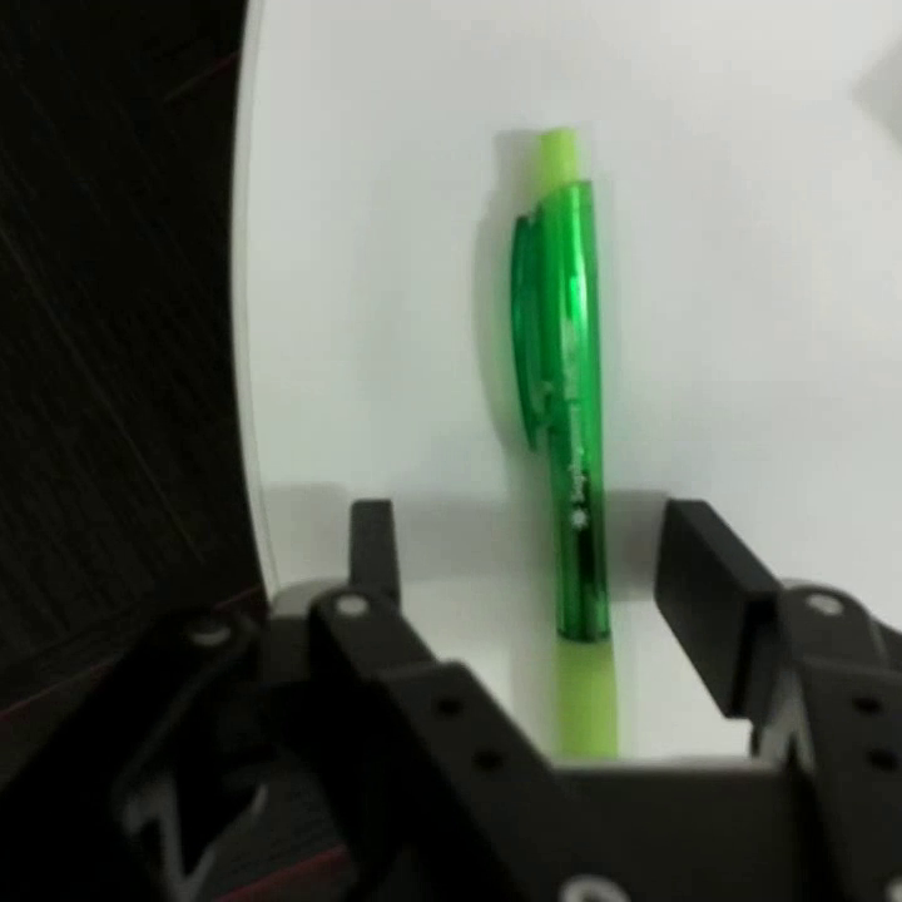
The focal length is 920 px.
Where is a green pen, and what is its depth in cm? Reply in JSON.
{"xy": [578, 376], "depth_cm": 16.1}
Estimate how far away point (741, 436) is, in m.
0.168
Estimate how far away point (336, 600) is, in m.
0.125
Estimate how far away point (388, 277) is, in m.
0.164
